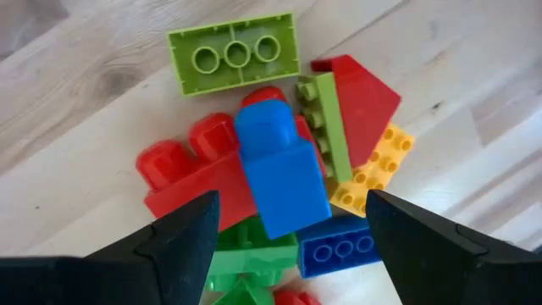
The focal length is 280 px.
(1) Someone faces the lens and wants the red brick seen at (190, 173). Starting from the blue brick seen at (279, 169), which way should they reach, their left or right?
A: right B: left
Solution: A
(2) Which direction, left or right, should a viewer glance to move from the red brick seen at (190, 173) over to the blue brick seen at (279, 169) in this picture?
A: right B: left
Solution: A
